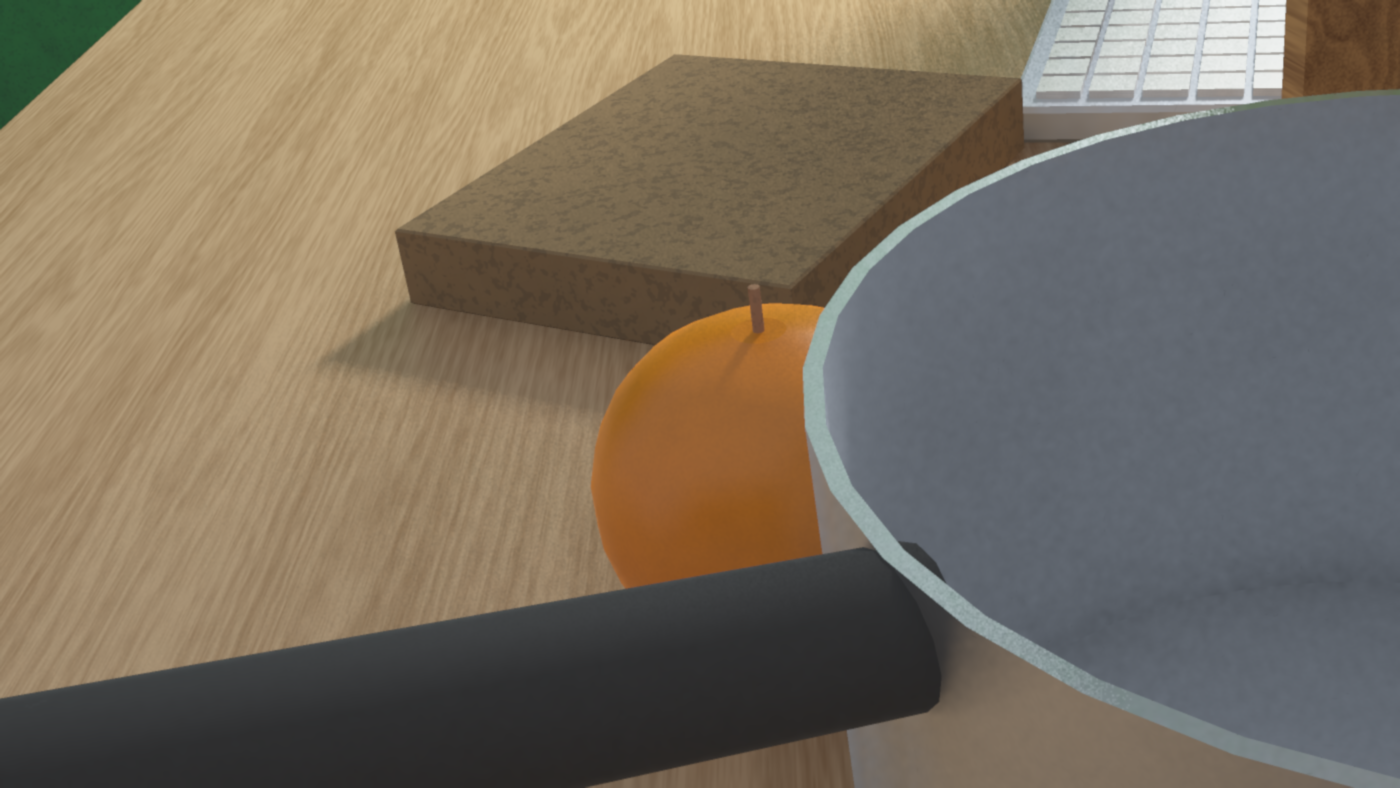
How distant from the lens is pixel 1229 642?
1.182 feet

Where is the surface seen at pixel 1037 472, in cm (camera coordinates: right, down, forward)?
(6.8, 1.6, 34.2)

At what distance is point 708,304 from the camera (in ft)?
1.646

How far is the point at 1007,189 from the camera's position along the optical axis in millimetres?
312

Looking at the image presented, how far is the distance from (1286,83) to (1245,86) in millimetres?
74

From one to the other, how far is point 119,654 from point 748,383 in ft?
0.587

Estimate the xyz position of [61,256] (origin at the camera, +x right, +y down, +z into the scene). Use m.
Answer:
(-0.243, -0.052, 0.647)

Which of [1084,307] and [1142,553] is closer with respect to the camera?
[1084,307]

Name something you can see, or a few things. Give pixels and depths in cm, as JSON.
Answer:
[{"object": "box", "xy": [708, 193], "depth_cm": 55.0}]

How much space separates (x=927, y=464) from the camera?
1.032ft

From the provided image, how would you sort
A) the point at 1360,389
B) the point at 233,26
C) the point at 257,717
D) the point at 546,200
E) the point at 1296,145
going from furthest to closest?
the point at 233,26
the point at 546,200
the point at 1360,389
the point at 1296,145
the point at 257,717

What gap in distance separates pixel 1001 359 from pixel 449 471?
195mm

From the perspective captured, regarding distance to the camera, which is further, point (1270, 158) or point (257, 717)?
point (1270, 158)

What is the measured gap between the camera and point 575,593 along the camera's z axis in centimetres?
41.2

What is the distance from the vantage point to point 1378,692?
0.341 meters

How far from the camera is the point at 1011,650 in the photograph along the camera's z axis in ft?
0.631

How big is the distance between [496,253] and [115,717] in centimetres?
37.1

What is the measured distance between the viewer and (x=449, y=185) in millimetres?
662
